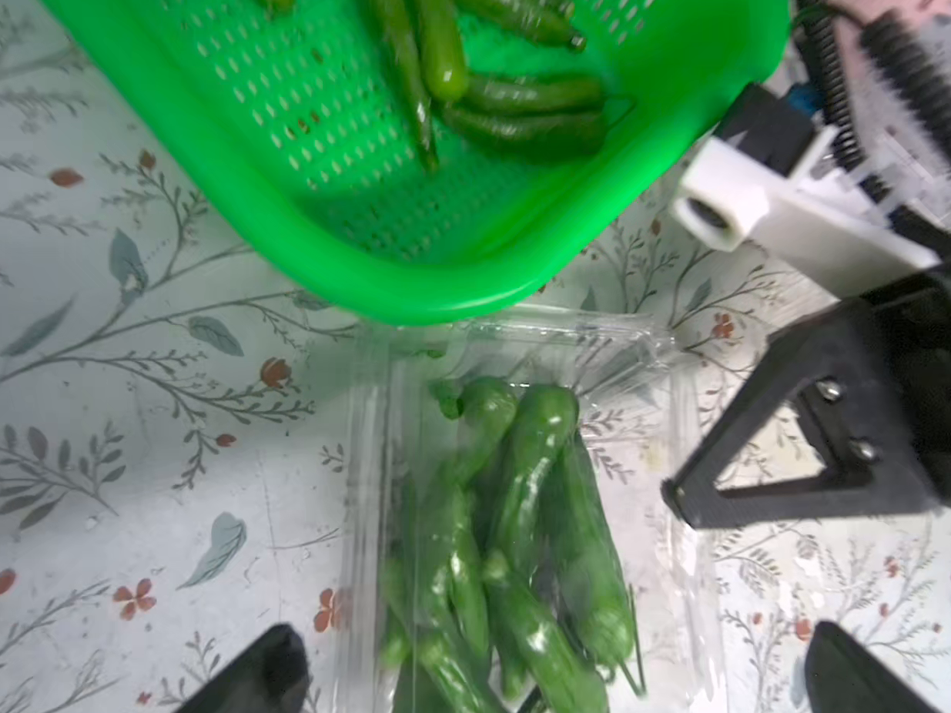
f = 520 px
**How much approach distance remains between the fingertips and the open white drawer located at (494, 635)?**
Open white drawer not visible

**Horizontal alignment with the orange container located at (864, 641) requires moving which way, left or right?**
No orange container in this image

**Is the container located at (668, 573) positioned less than 10 in from the arm's fingertips?**
Yes

